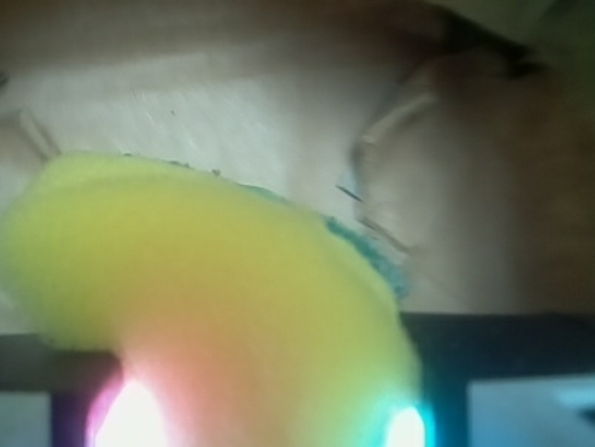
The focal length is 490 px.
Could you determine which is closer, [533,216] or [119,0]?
[119,0]

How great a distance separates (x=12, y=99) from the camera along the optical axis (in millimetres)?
149

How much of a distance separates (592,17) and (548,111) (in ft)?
0.24

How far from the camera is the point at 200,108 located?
168 mm

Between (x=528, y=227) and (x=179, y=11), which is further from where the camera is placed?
(x=528, y=227)

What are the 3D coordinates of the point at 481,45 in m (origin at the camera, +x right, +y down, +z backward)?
(0.067, -0.064, -0.180)

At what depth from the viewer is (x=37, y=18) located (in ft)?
0.47

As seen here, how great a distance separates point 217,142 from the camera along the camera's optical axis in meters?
0.17

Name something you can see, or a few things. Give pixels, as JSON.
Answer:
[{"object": "sponge", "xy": [214, 316]}]

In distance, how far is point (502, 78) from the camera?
0.588 ft

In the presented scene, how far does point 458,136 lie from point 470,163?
11mm

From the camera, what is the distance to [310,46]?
0.583ft

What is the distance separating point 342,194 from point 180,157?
0.198 ft

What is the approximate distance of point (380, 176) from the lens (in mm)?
184

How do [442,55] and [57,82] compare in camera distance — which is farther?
[442,55]

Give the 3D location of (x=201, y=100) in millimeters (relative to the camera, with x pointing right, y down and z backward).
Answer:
(-33, -43, -168)

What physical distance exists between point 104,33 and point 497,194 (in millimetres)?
155

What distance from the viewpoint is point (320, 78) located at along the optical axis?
0.18 metres
